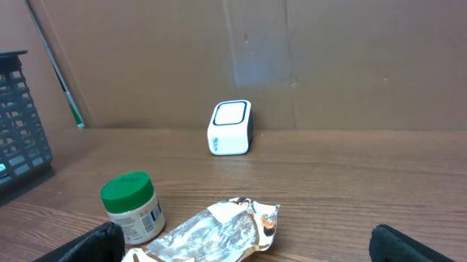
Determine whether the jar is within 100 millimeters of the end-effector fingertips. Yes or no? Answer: no
